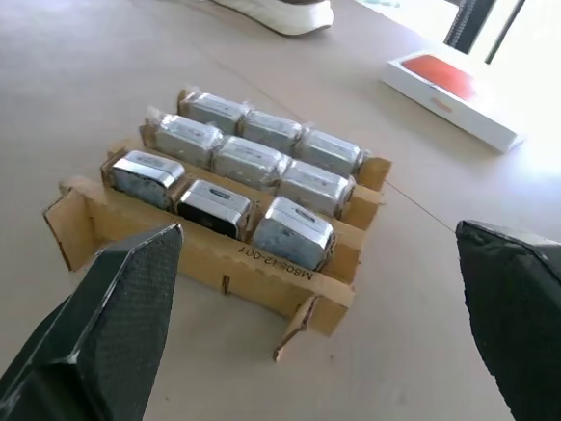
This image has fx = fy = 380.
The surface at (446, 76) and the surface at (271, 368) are 407 millimeters apart.
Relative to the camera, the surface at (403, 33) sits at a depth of 626 millimeters.
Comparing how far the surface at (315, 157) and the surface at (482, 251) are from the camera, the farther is the surface at (315, 157).
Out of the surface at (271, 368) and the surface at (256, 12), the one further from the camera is the surface at (256, 12).
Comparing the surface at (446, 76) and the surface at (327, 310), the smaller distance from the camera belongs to the surface at (327, 310).
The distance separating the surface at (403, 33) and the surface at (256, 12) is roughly 262 millimeters.
